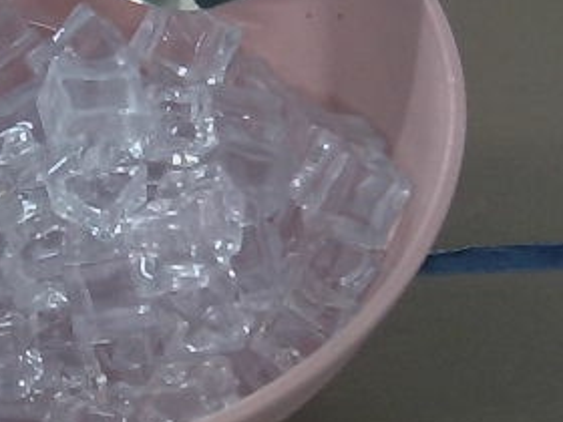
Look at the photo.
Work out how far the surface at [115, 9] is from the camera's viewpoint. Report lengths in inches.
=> 11.7 in
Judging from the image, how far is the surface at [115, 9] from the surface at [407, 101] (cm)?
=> 10.8 cm
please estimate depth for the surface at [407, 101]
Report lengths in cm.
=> 24.2 cm
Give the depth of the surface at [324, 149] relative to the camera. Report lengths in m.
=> 0.254 m
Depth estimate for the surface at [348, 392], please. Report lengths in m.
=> 0.281 m
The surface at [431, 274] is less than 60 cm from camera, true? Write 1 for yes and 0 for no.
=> 1
